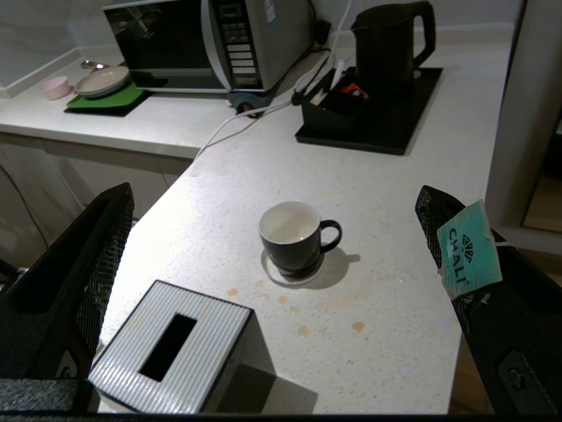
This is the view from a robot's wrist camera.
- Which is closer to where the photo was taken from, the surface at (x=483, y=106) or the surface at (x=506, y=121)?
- The surface at (x=483, y=106).
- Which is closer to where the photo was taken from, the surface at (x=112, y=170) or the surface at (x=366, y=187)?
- The surface at (x=366, y=187).
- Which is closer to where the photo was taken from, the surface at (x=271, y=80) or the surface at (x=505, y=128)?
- The surface at (x=271, y=80).
